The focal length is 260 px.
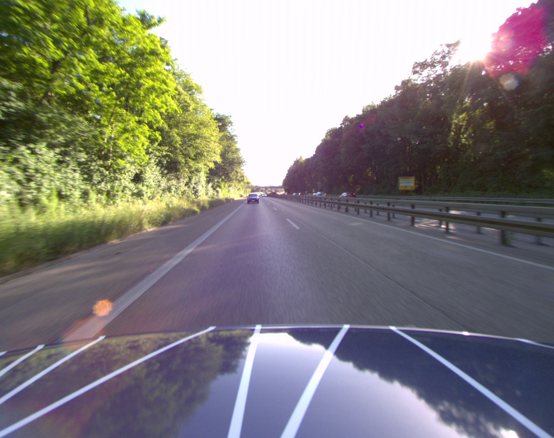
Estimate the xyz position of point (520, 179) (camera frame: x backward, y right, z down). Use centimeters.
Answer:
(-2520, 2207, -371)

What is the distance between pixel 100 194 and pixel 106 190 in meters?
0.44

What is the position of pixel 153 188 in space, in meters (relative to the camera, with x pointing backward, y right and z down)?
(-19.78, -9.87, -2.43)

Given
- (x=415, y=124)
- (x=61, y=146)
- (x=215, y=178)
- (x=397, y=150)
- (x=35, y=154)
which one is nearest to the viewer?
(x=35, y=154)

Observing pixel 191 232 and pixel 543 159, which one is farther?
pixel 543 159

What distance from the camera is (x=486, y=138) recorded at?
27.2 m

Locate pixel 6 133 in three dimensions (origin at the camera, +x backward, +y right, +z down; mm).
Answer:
(-8206, -9498, -2980)

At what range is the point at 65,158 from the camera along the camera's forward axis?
10.7 m

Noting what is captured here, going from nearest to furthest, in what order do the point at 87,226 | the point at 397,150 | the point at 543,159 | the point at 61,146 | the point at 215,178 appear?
the point at 87,226 → the point at 61,146 → the point at 543,159 → the point at 397,150 → the point at 215,178

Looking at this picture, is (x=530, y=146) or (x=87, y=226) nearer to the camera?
(x=87, y=226)

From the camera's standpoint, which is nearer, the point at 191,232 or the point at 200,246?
the point at 200,246

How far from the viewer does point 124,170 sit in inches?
557

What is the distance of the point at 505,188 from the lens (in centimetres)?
2724

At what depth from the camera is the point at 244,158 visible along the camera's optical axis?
4988 centimetres

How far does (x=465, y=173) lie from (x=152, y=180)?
34.7 metres

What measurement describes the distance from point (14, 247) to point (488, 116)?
35.6 meters

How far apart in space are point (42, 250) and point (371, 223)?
12259mm

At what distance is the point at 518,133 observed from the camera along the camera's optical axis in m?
26.4

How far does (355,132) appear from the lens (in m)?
47.7

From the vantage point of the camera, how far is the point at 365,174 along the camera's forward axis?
58345mm

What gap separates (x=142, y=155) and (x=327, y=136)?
65.4m

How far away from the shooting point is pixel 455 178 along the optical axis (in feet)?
112

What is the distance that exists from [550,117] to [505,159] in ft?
20.1
